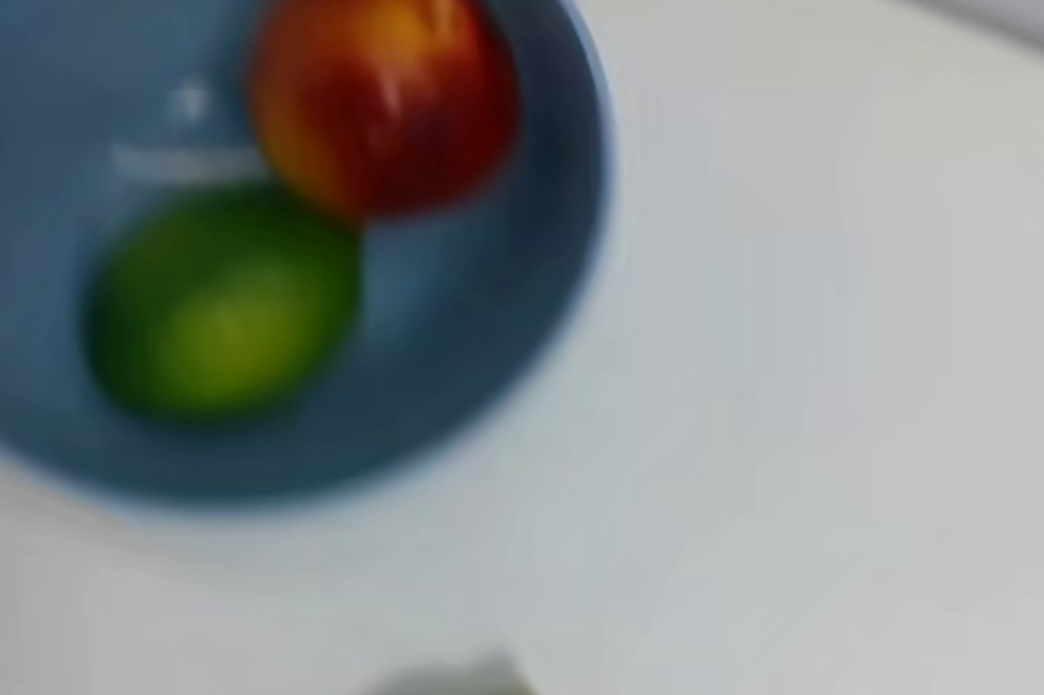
Input: How about the lime at (221,307), does it exceed 100 mm across?
Output: no
